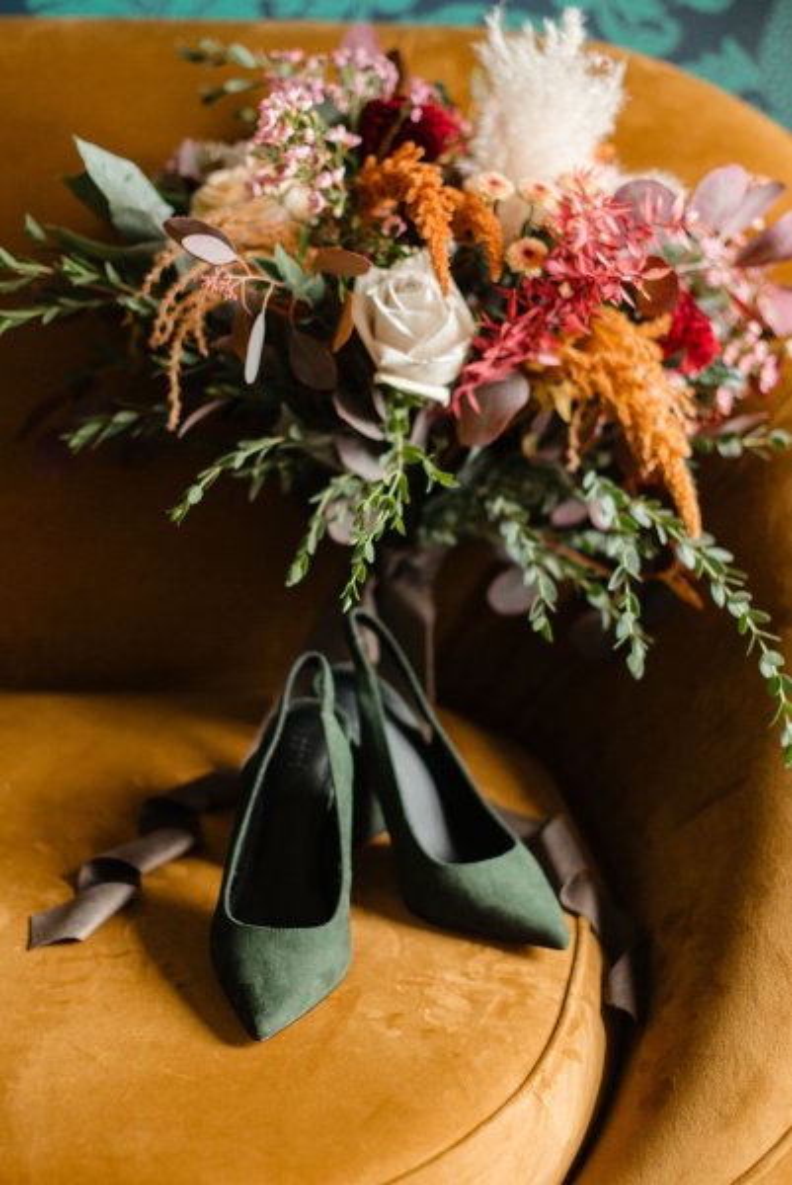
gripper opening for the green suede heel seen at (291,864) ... 7.5 cm
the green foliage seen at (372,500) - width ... 5.1 cm
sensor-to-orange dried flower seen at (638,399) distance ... 111.4 cm
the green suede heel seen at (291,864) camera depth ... 113.5 cm
